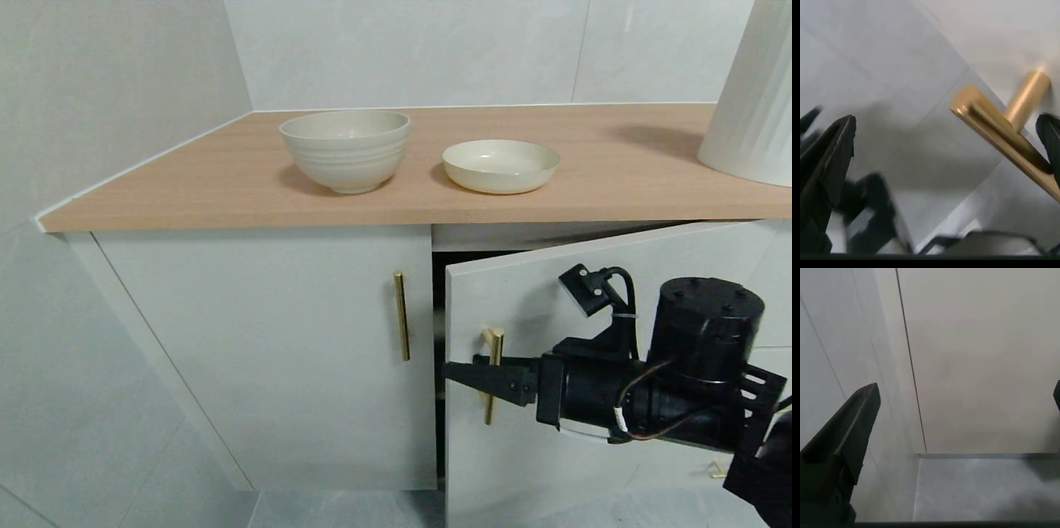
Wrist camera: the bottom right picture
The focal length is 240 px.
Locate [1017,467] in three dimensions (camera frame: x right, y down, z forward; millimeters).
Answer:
(288, 226, 746)

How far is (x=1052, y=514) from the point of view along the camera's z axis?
0.654m

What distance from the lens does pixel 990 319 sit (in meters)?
0.433

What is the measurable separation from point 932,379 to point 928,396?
0.058m

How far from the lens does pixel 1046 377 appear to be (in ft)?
1.694

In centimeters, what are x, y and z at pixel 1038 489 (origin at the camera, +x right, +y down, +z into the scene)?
(33.6, 28.3, 69.5)

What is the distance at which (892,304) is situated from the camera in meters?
0.434

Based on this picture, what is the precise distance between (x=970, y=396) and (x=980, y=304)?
0.757 feet

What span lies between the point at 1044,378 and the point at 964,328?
22.5 centimetres

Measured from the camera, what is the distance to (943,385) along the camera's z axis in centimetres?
55.8

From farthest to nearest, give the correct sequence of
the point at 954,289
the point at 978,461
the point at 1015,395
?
1. the point at 978,461
2. the point at 1015,395
3. the point at 954,289

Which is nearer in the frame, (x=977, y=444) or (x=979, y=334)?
(x=979, y=334)

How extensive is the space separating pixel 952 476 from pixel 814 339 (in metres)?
0.631

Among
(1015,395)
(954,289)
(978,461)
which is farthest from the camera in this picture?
(978,461)

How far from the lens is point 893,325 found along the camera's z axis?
46.3cm

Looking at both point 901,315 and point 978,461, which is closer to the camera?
point 901,315

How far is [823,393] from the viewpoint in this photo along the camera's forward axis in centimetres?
23.5

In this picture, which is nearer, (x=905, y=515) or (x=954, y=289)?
(x=954, y=289)

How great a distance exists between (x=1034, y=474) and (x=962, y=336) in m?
0.525

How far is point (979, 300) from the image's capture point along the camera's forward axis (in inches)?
16.21

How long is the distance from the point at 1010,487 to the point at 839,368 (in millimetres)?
643

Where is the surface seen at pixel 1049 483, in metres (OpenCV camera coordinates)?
(0.375, 0.268, 0.701)

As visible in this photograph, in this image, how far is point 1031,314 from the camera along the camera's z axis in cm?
41.8
